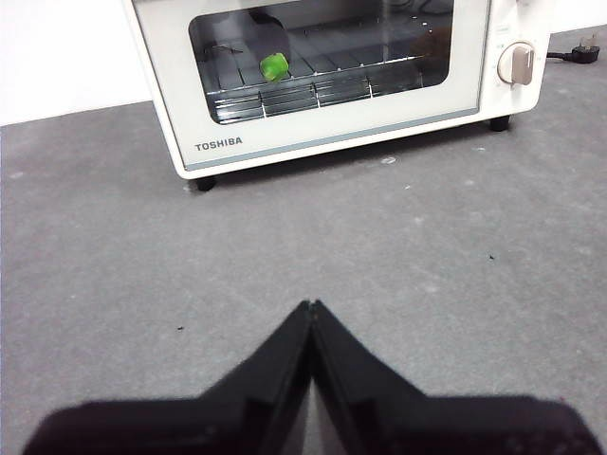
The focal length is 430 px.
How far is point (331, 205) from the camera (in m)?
0.39
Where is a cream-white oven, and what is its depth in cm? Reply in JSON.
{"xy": [260, 82], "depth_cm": 37.3}
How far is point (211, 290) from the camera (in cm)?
30.9
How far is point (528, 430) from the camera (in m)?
0.05
